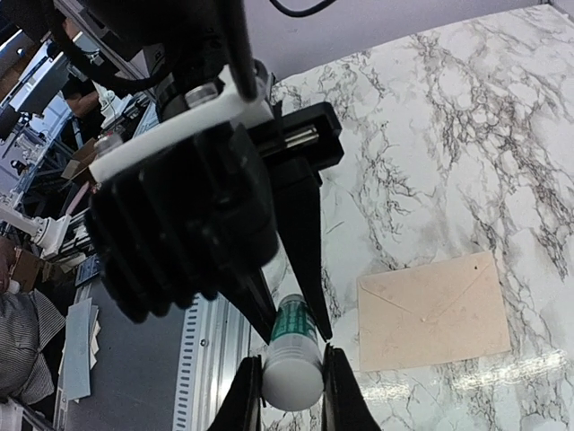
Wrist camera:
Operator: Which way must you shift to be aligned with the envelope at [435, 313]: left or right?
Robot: right
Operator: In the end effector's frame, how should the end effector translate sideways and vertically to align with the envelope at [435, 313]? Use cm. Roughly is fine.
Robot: right: 16cm / down: 13cm
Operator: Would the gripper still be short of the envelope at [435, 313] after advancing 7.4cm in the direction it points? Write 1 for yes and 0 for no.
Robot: 1
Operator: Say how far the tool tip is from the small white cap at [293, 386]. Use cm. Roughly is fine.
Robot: 1cm
